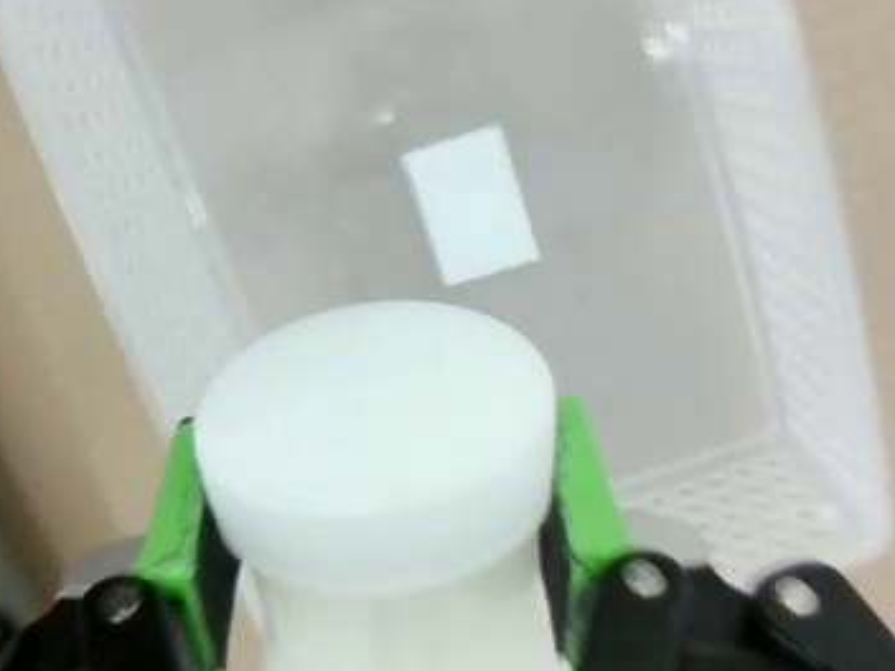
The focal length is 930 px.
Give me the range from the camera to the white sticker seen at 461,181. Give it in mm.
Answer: 323 mm
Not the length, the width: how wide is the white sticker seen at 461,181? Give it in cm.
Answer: 4 cm
